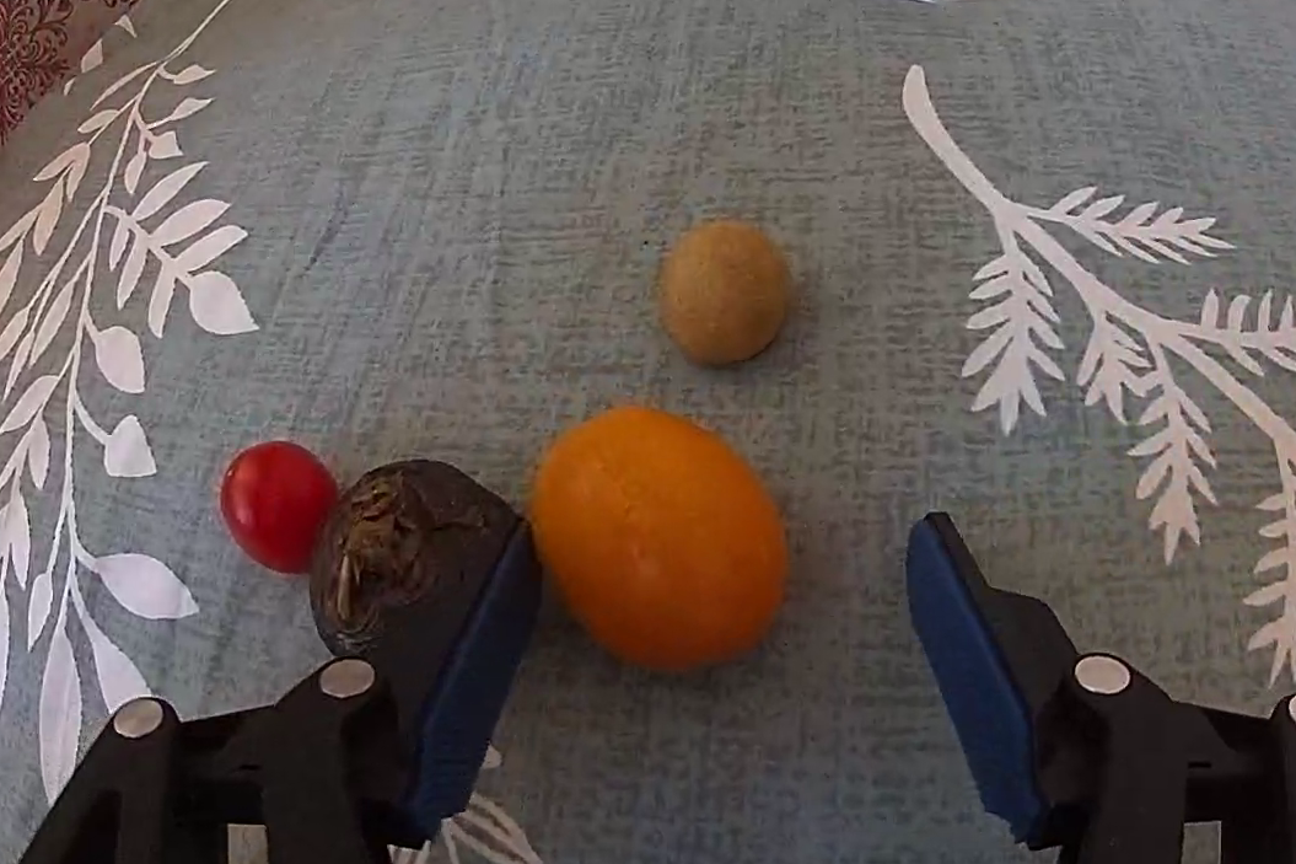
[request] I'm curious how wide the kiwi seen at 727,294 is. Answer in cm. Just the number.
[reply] 2.6
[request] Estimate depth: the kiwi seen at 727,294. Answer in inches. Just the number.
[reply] 5.5
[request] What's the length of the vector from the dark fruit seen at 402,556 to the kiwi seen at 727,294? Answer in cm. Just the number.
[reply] 7.4
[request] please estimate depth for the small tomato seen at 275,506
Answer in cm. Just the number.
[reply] 12.3
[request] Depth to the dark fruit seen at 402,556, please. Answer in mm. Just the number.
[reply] 113
